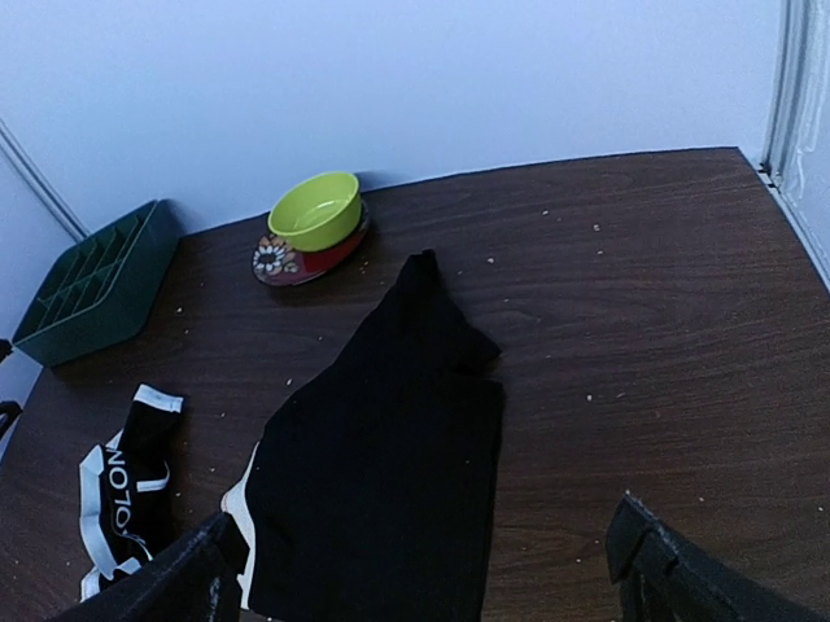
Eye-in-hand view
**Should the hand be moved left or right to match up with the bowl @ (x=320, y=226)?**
Left

